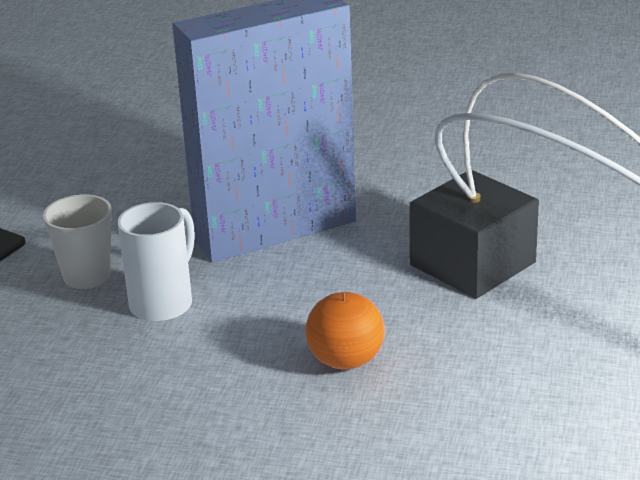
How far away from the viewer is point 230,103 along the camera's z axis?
156.7 centimetres

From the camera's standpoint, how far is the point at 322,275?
64.04 inches

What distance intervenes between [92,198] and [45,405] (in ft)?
0.927

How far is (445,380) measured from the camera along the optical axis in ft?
4.769

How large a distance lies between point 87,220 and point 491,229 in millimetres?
463

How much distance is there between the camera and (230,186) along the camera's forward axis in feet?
5.310

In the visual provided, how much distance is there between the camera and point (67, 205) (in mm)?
1629

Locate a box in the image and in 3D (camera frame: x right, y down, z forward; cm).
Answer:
(267,123), at (-5.9, -13.1, 160.0)

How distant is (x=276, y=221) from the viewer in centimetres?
167.0

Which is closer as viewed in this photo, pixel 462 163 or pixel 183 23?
pixel 183 23

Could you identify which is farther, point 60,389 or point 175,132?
point 175,132

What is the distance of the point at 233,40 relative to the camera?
1531 millimetres

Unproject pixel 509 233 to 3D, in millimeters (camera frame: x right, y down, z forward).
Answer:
(208, -7, 1568)

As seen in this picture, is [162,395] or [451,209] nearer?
[162,395]

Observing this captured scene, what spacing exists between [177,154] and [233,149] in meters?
0.303

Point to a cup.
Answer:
[81, 239]

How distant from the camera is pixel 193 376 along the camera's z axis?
4.842 feet

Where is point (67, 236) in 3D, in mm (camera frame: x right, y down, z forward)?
(-278, -4, 1574)

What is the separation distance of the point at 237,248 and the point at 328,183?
13.1 cm
